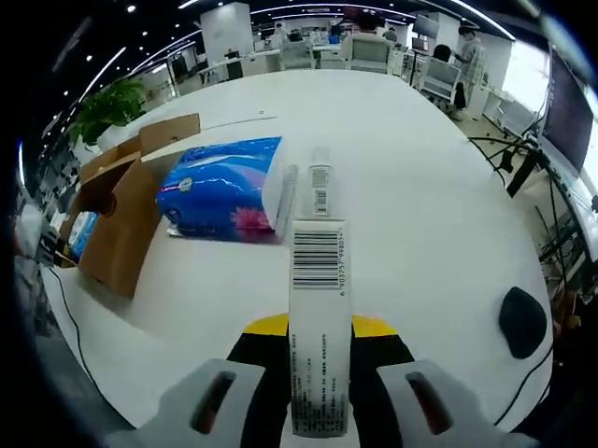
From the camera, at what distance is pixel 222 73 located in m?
2.656

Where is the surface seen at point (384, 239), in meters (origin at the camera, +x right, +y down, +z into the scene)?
(0.070, 0.011, 0.187)

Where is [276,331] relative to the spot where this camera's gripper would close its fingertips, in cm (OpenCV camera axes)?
(-3.0, -0.5, -4.3)

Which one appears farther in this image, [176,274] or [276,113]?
[276,113]

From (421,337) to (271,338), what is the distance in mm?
130

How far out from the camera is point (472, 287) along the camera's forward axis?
14.9cm

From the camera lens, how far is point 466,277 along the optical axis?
156 mm

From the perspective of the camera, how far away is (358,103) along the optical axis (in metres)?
0.396

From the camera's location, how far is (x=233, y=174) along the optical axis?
16.0 centimetres

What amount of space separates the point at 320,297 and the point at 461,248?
18.7 cm

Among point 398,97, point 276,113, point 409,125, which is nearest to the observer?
point 409,125

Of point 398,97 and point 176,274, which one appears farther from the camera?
point 398,97

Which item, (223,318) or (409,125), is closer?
(223,318)

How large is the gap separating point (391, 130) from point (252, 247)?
1.041 ft

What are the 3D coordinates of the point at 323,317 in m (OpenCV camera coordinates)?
(0.004, 0.039, 0.081)

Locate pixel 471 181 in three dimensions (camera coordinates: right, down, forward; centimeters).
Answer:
(25.7, -7.7, 23.9)

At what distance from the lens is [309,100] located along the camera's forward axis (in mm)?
409

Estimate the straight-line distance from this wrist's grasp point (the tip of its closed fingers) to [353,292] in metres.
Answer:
0.039

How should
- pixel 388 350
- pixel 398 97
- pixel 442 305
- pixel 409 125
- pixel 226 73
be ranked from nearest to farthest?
pixel 388 350, pixel 442 305, pixel 409 125, pixel 398 97, pixel 226 73

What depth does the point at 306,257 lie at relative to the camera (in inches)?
3.45

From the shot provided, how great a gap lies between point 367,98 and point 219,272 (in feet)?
1.682

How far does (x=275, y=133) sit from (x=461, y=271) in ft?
1.131

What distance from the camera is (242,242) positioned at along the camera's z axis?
19.1 cm

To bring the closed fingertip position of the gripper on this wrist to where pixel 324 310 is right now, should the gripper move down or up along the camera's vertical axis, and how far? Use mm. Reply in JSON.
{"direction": "up", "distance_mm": 19}

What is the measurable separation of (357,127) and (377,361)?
352mm

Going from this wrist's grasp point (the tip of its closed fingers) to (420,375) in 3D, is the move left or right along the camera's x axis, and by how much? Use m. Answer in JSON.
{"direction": "right", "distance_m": 0.028}

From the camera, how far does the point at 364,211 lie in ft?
0.682
